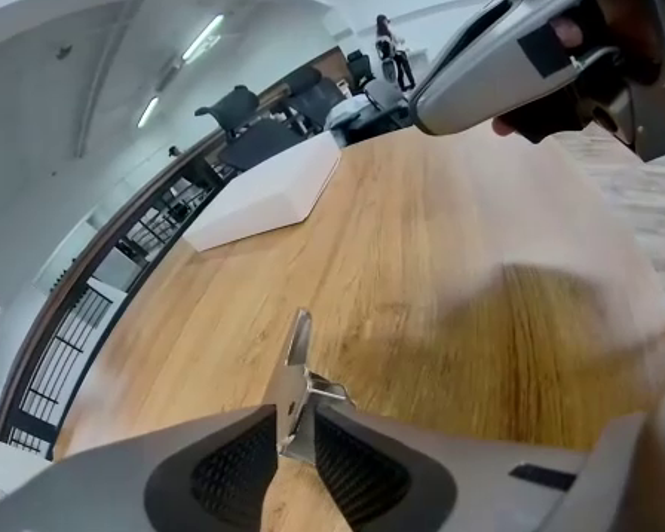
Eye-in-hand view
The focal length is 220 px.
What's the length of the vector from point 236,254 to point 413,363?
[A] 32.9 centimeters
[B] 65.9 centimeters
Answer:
A
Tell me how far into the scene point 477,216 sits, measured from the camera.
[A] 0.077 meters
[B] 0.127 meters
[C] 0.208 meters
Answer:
C
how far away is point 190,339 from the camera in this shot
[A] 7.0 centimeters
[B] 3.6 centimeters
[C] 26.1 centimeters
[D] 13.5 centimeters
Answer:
C
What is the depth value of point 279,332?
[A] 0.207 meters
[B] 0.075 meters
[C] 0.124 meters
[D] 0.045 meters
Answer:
A
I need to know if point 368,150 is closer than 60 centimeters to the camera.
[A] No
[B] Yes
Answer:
B
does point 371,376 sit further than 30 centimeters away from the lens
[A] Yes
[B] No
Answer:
B
